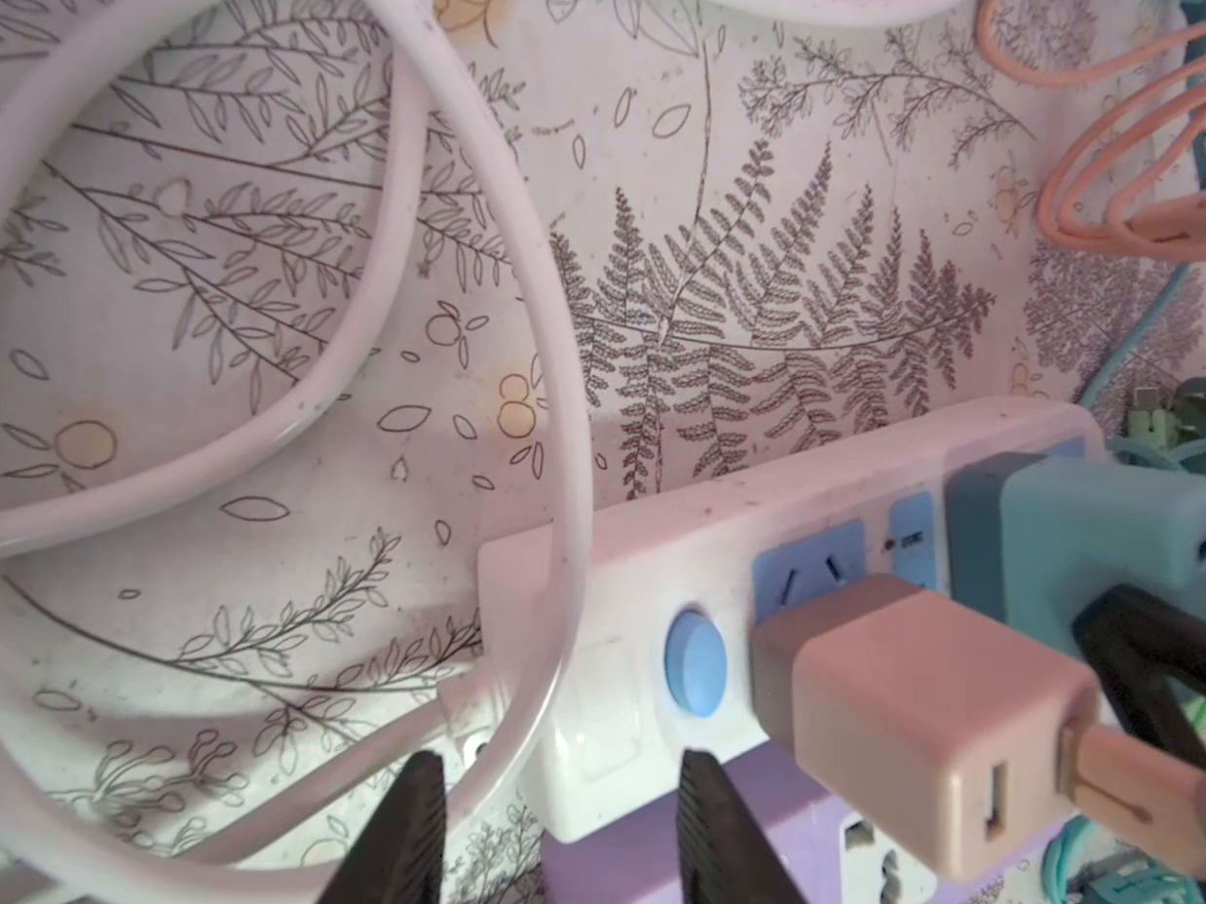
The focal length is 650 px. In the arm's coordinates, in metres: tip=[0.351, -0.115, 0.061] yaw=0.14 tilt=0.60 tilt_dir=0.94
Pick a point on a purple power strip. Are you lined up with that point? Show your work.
Purple power strip: at (615, 893)
Going straight down, the gripper lands at: (499, 715)
Error right in the picture ≈ 0.026 m
Error up in the picture ≈ -0.042 m
Picture right, in the arm's axes = (cos(yaw), sin(yaw)) = (cos(0.14), sin(0.14)) = (0.990, 0.140)
Picture up, in the arm's axes = (-sin(yaw), cos(yaw)) = (-0.140, 0.990)
Move = error right · picture right + error up · picture up = 0.026 · (0.990, 0.140) + (-0.042) · (-0.140, 0.990) = (0.032, -0.038) m
New position = tip + move = (0.351, -0.115) + (0.032, -0.038) = (0.383, -0.153) m
Distance to move = √(0.032² + (-0.038)²) = 0.050 m
Lined up (within 0.02 m)? 0.050 ≥ 0.02, so no
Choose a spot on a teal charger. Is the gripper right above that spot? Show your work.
Teal charger: at (1063, 528)
Going straight down, the gripper lands at: (499, 715)
Error right in the picture ≈ 0.117 m
Error up in the picture ≈ 0.026 m
Picture right, in the arm's axes = (cos(yaw), sin(yaw)) = (cos(0.14), sin(0.14)) = (0.990, 0.140)
Picture up, in the arm's axes = (-sin(yaw), cos(yaw)) = (-0.140, 0.990)
Move = error right · picture right + error up · picture up = 0.117 · (0.990, 0.140) + 0.026 · (-0.140, 0.990) = (0.112, 0.042) m
New position = tip + move = (0.351, -0.115) + (0.112, 0.042) = (0.463, -0.073) m
Distance to move = √(0.112² + 0.042²) = 0.120 m
Lined up (within 0.02 m)? 0.120 ≥ 0.02, so no
